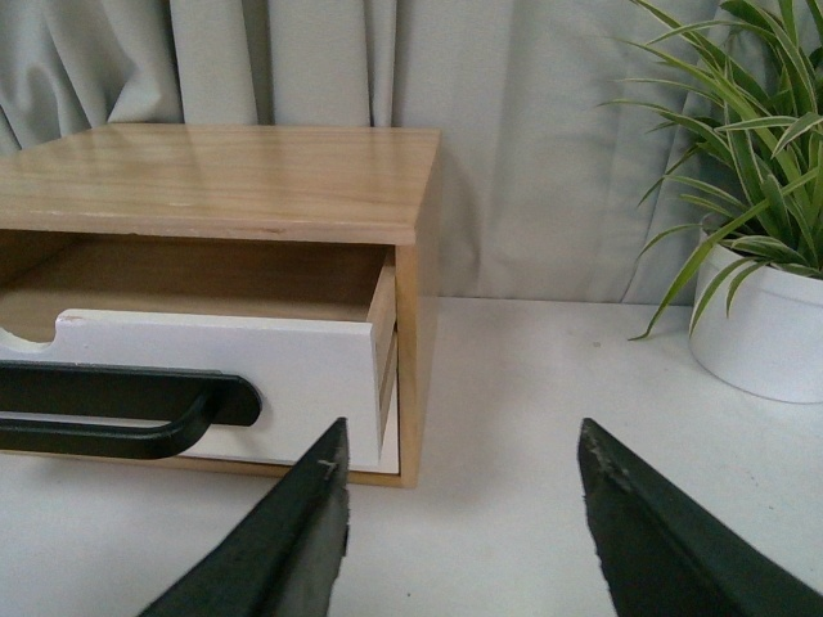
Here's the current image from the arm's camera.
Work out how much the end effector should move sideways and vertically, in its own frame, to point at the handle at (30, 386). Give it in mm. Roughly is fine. left: 184 mm, down: 75 mm
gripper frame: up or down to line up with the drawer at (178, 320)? down
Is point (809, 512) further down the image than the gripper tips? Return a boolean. true
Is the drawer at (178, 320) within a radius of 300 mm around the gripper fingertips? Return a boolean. true
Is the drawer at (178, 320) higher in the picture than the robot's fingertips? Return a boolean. true
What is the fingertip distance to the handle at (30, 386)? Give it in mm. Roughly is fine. roughly 226 mm
